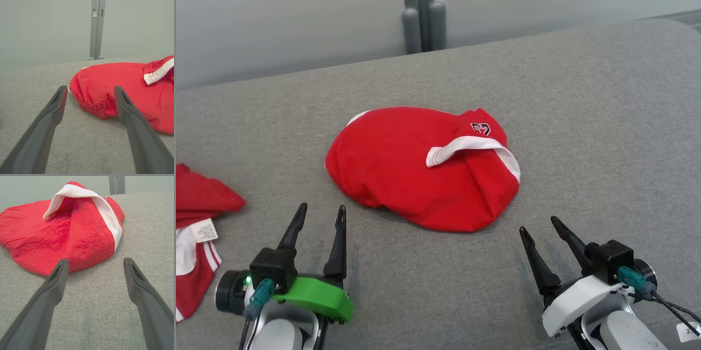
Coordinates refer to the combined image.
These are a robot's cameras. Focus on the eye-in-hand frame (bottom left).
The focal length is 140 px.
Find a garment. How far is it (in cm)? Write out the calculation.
Position in the image: (37, 235)
Edges: (10, 254), (120, 207)
Span in pixels = √((120 - 10)² + (254 - 207)²) = 120 px
Real span ≈ 19.8 cm
Distance = focal length × real span / span in pixels = 140 × 19.8 / 120 = 23.1 cm
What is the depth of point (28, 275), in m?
0.20
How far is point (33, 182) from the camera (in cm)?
71.6
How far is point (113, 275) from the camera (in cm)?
17.9
